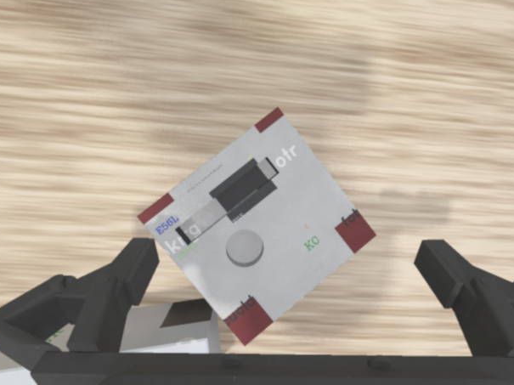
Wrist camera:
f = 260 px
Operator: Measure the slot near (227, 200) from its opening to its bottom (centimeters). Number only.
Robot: 1.0
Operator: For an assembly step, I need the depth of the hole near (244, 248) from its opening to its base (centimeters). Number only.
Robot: 0.7
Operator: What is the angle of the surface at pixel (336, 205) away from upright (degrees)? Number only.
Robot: 90
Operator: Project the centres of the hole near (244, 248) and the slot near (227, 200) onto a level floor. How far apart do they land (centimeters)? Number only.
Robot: 2.6
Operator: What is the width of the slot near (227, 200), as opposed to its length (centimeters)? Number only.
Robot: 1.1
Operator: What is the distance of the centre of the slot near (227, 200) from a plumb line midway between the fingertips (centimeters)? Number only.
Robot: 3.2
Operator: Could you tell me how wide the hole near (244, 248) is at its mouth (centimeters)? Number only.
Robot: 2.0
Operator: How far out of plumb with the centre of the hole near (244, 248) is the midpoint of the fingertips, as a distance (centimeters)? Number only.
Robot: 1.8
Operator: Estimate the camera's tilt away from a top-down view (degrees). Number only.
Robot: 5
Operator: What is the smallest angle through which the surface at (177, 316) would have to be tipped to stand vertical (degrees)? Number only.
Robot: 0
